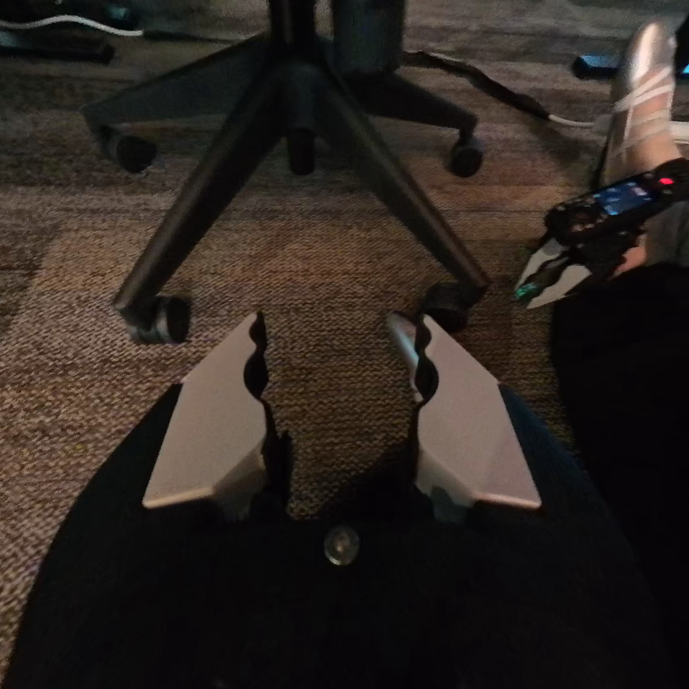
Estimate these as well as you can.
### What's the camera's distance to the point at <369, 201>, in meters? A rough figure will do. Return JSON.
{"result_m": 0.54}

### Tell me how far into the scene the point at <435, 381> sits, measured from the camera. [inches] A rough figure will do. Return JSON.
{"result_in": 4}

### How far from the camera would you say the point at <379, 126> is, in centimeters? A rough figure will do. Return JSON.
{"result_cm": 67}

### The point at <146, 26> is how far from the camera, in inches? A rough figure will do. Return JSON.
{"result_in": 32}

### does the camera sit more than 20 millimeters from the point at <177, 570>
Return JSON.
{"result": true}

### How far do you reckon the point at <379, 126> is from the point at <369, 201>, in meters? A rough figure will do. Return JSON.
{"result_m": 0.27}

